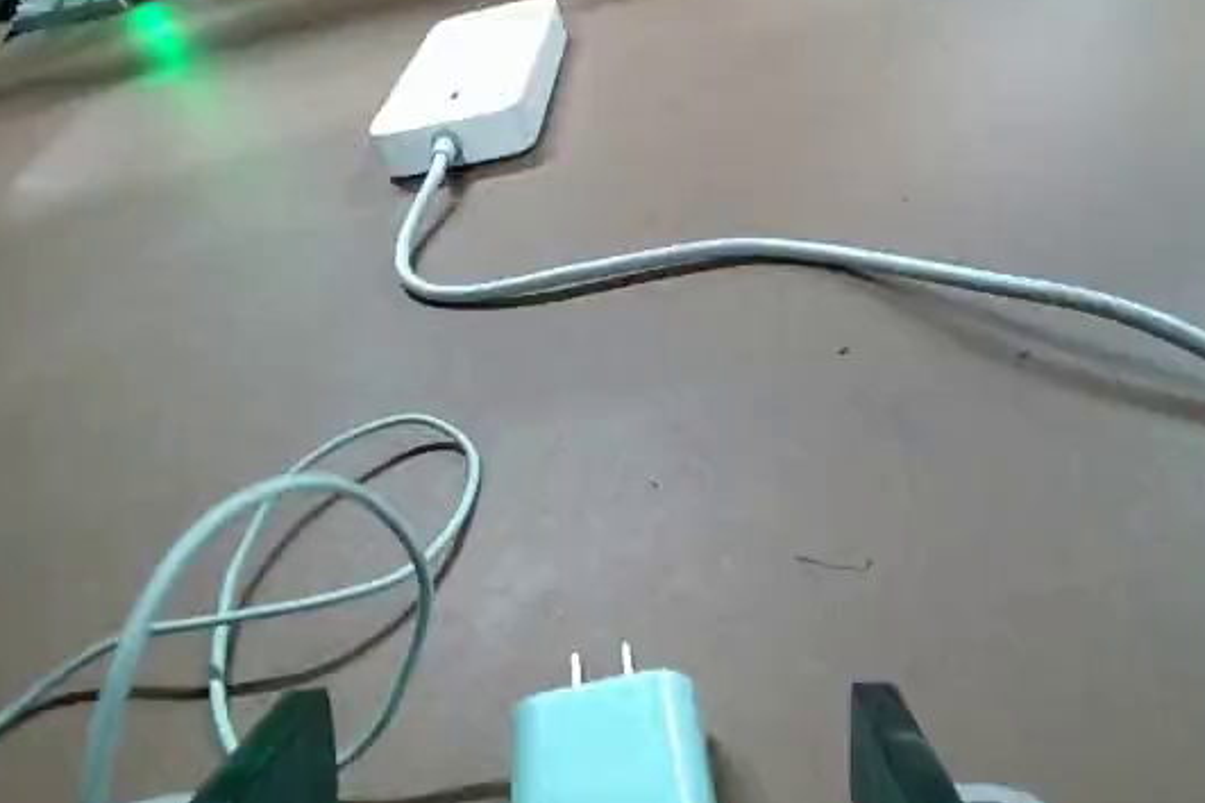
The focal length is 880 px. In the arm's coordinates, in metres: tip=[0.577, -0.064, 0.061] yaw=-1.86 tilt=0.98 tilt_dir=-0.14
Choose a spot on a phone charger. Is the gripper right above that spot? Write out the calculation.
Phone charger: at (620, 799)
Where the gripper would land: (641, 777)
Error right in the image ≈ -0.004 m
Error up in the image ≈ -0.004 m
Image right, in the arm's axes = (cos(yaw), sin(yaw)) = (cos(-1.86), sin(-1.86)) = (-0.285, -0.958)
Image up, in the arm's axes = (-sin(yaw), cos(yaw)) = (0.958, -0.285)
Move = error right × image right + error up × image up = -0.004 × (-0.285, -0.958) + (-0.004) × (0.958, -0.285) = (-0.003, 0.005) m
Target = tip + move = (0.577, -0.064) + (-0.003, 0.005) = (0.574, -0.059) m
Length of the move = √((-0.003)² + 0.005²) = 0.006 m
Lined up (within 0.02 m)? 0.006 < 0.02, so yes
